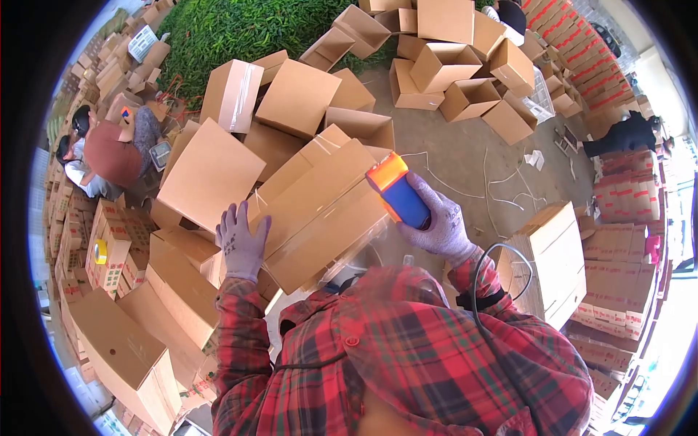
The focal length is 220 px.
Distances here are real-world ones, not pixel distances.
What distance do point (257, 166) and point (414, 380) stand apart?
83.0 cm

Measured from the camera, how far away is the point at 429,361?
0.187 metres

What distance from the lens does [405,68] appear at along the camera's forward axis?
1189 millimetres

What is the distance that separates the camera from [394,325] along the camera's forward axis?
0.243 metres

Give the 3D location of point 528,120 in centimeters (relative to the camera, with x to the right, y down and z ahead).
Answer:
(116.1, -74.0, 118.7)

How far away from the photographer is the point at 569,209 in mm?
696

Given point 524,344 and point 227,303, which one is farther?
point 227,303

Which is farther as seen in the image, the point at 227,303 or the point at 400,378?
the point at 227,303

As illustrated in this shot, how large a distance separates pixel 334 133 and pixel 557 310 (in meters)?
1.202

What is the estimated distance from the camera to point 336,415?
13.5 centimetres

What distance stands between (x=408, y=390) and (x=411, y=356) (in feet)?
0.144

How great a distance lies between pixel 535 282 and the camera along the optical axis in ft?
2.166

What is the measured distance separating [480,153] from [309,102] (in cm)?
118.0

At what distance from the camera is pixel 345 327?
0.248 meters

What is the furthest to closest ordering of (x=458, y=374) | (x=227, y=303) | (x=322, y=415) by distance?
1. (x=227, y=303)
2. (x=458, y=374)
3. (x=322, y=415)

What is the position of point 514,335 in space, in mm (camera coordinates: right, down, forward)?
(164, 127, 188)

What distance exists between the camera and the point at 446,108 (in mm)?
1314

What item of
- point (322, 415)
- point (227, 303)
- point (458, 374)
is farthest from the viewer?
point (227, 303)

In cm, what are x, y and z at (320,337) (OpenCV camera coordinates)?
(-5.8, 14.0, 24.2)

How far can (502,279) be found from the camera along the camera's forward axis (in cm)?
81.6

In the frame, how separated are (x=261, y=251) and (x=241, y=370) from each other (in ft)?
0.699

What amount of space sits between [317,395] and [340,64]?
1834 millimetres
